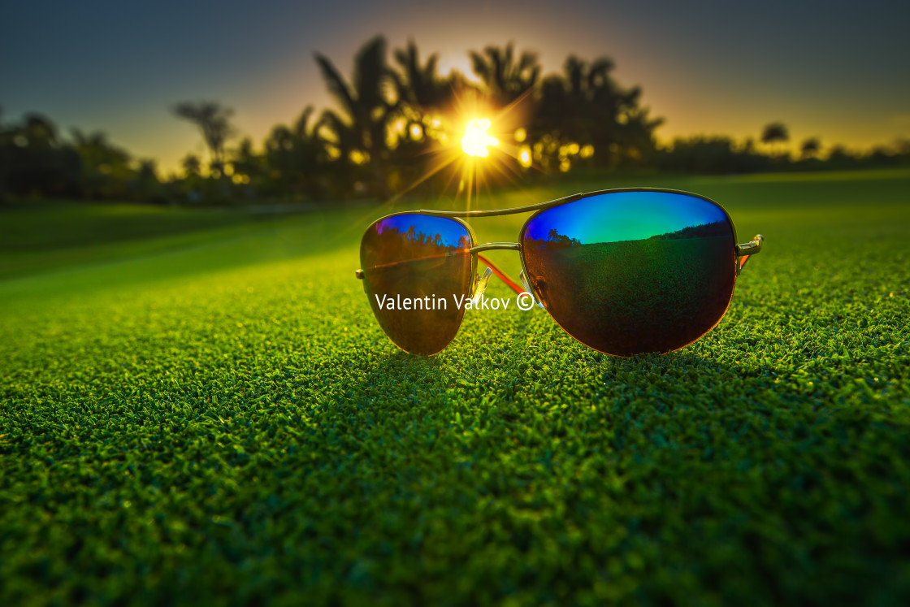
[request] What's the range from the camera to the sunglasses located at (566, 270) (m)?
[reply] 0.151 meters.
